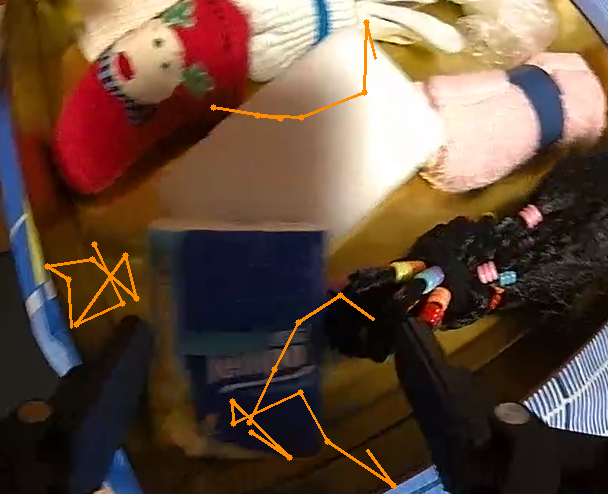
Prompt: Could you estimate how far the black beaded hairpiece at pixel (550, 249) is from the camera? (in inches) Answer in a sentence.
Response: The depth is 5.4 in.

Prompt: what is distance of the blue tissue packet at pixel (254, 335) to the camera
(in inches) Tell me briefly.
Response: 4.8 in.

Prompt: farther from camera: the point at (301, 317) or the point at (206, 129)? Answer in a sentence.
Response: That would be the point at (206, 129).

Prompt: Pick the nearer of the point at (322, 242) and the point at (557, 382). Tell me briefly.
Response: Closer: the point at (322, 242)

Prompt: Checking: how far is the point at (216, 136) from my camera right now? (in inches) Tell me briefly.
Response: 5.9 in.

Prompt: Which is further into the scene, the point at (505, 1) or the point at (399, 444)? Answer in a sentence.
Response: The point at (505, 1) is deeper.

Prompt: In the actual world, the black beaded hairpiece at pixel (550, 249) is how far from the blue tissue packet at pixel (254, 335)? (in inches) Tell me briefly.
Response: Straight line: 4.0 in.

